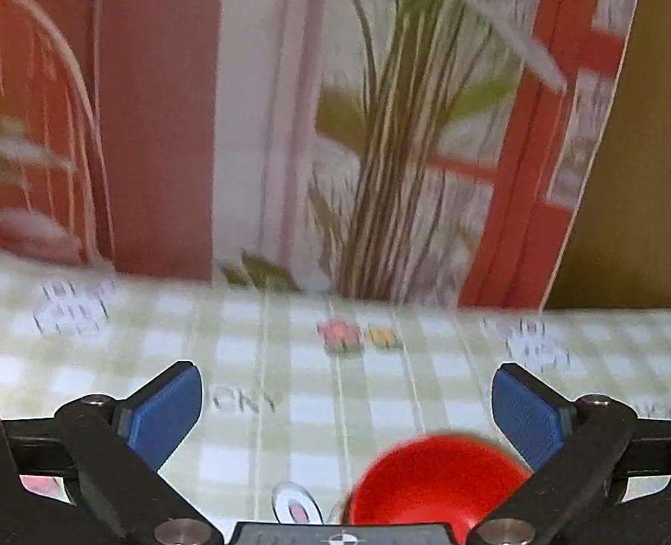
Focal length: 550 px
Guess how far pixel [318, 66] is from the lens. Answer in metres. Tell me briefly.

Its depth is about 0.471m.

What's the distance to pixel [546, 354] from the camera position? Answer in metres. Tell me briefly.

0.546m.

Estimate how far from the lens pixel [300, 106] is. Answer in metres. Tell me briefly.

The camera is 0.494m from pixel [300, 106].

